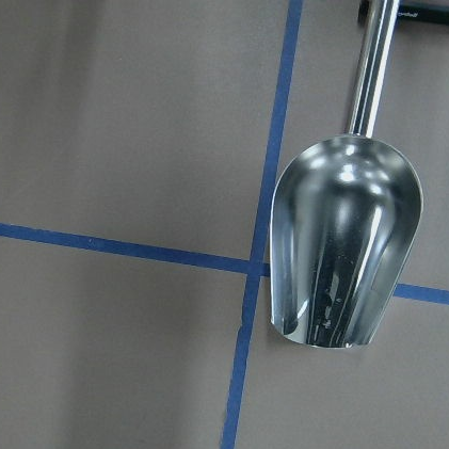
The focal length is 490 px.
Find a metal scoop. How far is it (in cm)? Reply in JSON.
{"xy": [346, 251], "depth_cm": 33.3}
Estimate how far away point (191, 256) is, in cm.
36.9
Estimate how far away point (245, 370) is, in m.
0.361
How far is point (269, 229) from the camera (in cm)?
36.5
